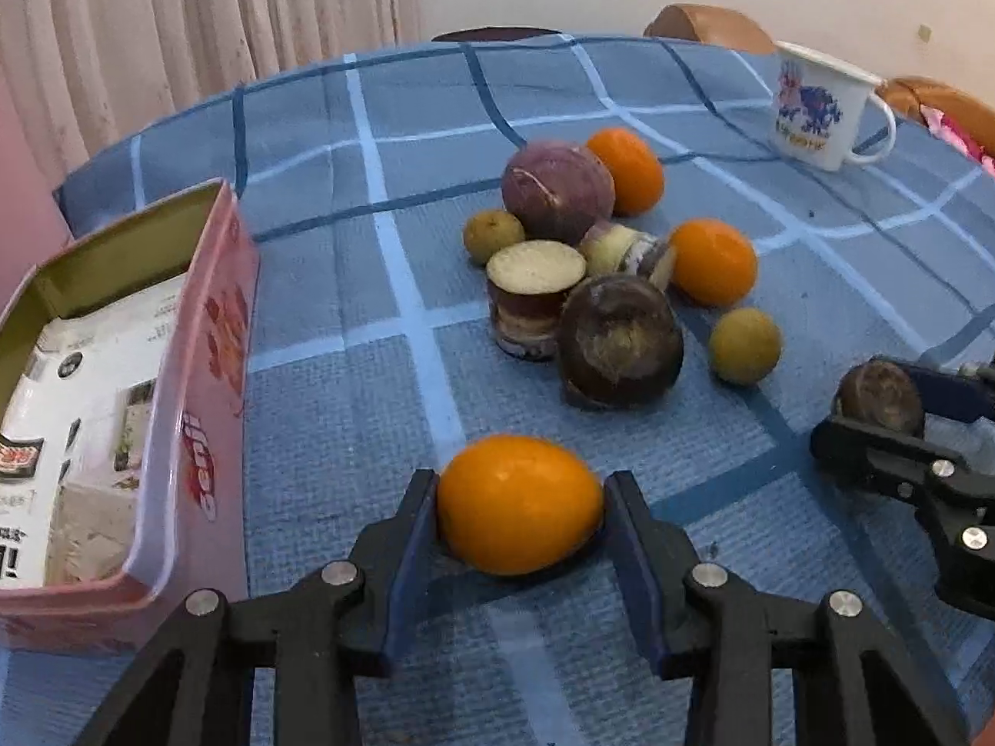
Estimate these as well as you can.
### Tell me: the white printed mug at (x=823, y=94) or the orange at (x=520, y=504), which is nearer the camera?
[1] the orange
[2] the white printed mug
1

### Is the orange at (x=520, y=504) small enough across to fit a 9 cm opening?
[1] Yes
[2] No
1

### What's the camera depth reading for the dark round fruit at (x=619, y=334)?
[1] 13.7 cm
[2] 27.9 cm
1

